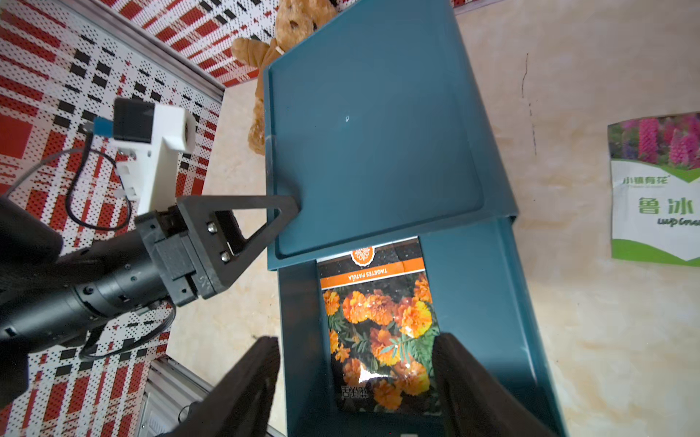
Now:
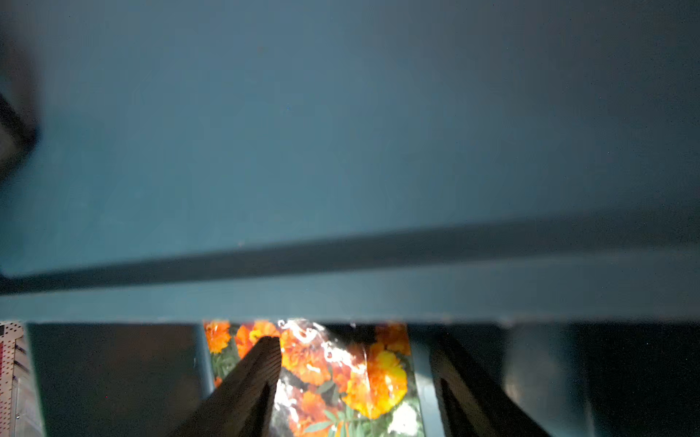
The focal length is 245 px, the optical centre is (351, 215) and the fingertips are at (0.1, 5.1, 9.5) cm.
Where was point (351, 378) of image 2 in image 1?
[403, 317]
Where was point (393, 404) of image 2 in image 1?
[425, 329]
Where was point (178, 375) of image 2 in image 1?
[308, 331]
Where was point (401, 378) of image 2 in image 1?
[428, 316]
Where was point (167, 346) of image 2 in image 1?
[305, 315]
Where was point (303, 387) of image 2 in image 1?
[379, 327]
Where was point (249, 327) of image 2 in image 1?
[350, 297]
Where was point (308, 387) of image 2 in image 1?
[381, 327]
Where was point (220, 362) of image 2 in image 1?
[333, 319]
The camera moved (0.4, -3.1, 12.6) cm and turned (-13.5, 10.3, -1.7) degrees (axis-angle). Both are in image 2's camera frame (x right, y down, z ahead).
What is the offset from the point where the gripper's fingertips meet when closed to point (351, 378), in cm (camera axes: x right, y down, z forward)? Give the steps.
Match in image 1: (403, 317)
Lens distortion: small
With the camera's turn undone = (403, 317) rotated by (13.5, -10.3, 1.7) degrees = (354, 254)
Disparity in y = 254 - 378 = -124 px
Pixels from centre = 254 - 215 = 39 px
Depth = (focal length × move down - pixels from centre × move ahead) / disparity = (245 × (-3.1) - 39 × 12.6) / (-124) = (-759.5 - 491.4) / (-124) = -1250.9 / (-124) = 10.1 cm
Right of the camera ≈ 0.0 cm
Down from the camera ≈ 6.3 cm
From the fingertips = (right, down, depth) - fingertips = (0.0, 6.3, 10.1) - (0.1, 5.1, 9.5) = (-0.1, 1.2, 0.6) cm
Would the fingertips close on that exact spot? maybe
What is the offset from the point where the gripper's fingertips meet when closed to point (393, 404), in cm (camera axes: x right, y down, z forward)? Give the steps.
Match in image 1: (425, 329)
Lens distortion: small
With the camera's turn undone = (425, 329) rotated by (13.5, -10.3, 1.7) degrees = (373, 263)
Disparity in y = 263 - 404 = -141 px
Pixels from centre = 263 - 215 = 48 px
Depth = (focal length × move down - pixels from centre × move ahead) / disparity = (245 × (-3.1) - 48 × 12.6) / (-141) = (-759.5 - 604.8) / (-141) = -1364.3 / (-141) = 9.7 cm
Right of the camera ≈ 1.7 cm
Down from the camera ≈ 7.0 cm
From the fingertips = (right, down, depth) - fingertips = (1.7, 7.0, 9.7) - (0.1, 5.1, 9.5) = (1.6, 1.9, 0.2) cm
Would the fingertips close on that exact spot? maybe
